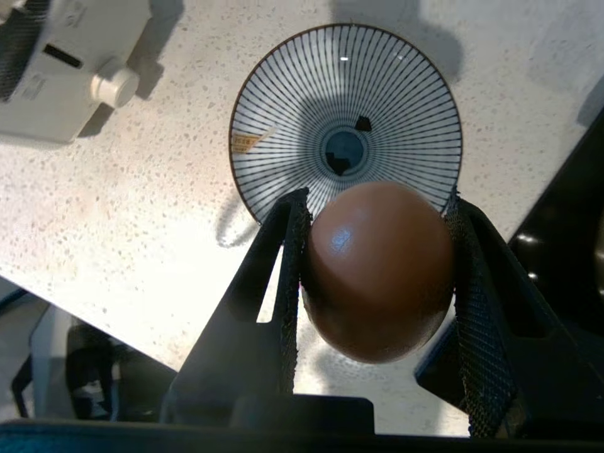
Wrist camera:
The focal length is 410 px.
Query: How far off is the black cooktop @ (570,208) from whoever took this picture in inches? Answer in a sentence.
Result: The estimated depth of the black cooktop @ (570,208) from the camera is 14 in.
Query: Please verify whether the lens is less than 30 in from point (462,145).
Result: yep
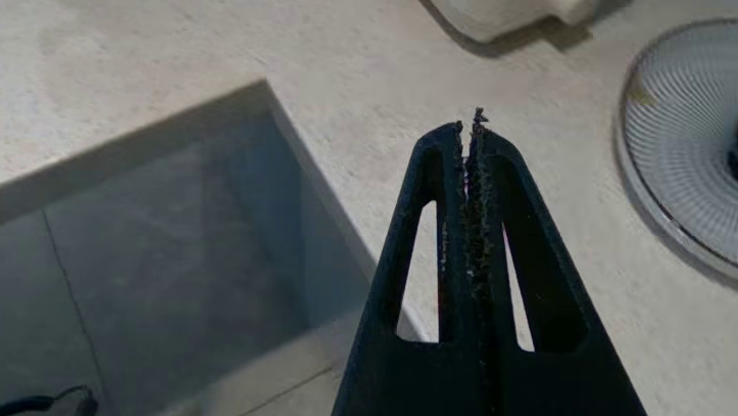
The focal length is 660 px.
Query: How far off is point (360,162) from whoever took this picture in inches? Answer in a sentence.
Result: The estimated depth of point (360,162) from the camera is 15 in.
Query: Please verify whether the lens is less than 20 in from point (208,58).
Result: yep
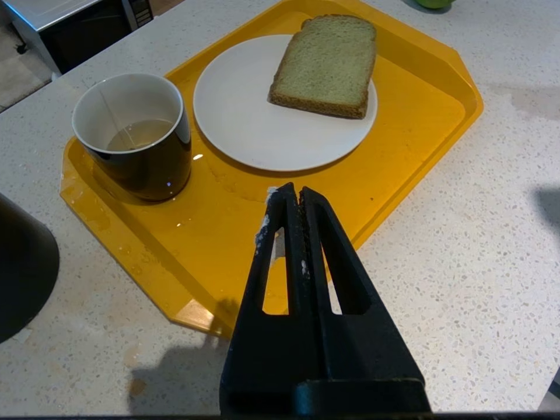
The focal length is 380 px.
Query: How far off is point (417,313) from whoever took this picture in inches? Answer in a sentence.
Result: The estimated depth of point (417,313) from the camera is 13 in.
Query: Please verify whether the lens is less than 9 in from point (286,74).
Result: nope
